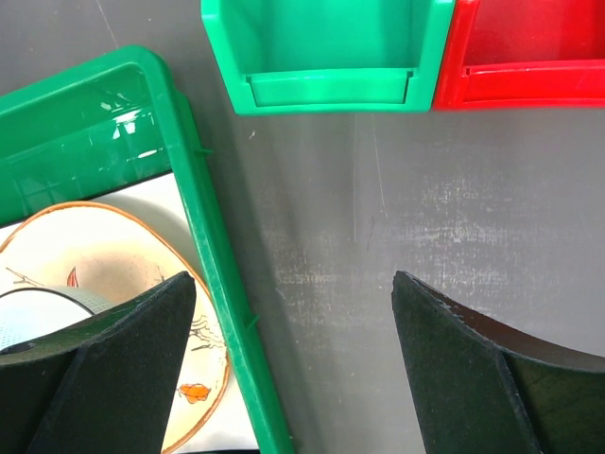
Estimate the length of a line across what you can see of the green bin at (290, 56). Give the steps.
True size ≈ 12.0 cm
Edge pixels: (216, 57), (440, 57)
Apparent size = 440 - 216 = 224 px
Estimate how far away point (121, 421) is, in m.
0.087
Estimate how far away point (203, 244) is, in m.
0.221
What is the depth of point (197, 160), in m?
0.236
